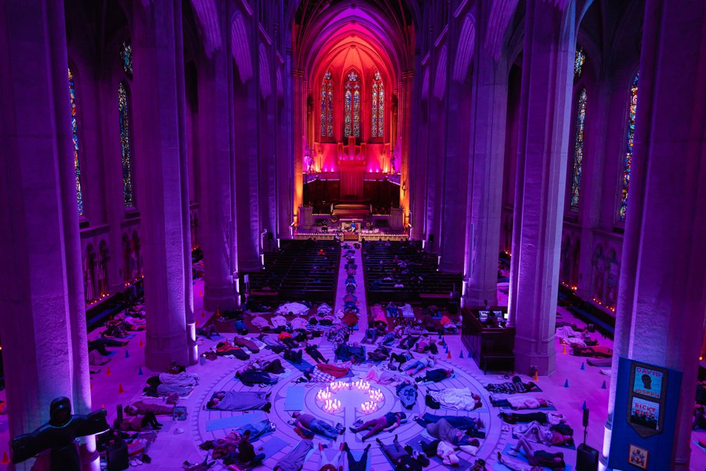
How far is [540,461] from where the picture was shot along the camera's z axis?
902 cm

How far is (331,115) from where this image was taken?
5697cm

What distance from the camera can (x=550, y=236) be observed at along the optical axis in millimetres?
12648

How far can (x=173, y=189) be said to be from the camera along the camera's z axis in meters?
13.0

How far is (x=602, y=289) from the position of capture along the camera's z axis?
18.8 meters

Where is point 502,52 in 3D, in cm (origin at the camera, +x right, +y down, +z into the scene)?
(565, -691, 1722)

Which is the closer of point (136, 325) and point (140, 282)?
point (136, 325)

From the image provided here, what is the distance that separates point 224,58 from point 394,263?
13.6 m

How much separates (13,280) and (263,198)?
21875 mm

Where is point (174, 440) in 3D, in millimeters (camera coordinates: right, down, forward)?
(-3852, 4409, 9797)

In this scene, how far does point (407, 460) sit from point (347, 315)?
27.5ft

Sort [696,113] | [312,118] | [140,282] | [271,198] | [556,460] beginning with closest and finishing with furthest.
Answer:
1. [696,113]
2. [556,460]
3. [140,282]
4. [271,198]
5. [312,118]

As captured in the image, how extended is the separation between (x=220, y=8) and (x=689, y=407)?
62.7ft

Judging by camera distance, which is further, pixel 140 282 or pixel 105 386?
pixel 140 282

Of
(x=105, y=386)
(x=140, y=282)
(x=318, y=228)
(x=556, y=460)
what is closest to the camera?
(x=556, y=460)

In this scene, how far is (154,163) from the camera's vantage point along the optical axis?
12.6 m

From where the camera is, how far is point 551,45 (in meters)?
12.1

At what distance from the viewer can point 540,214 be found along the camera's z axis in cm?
1262

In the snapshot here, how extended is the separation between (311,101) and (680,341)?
4897 centimetres

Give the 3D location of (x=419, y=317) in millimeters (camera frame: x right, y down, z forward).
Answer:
(2641, 3257, 18062)

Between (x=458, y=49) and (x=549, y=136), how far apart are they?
11.1 meters

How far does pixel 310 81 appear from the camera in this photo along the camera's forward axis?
51.1 metres

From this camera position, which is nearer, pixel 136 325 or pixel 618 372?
pixel 618 372
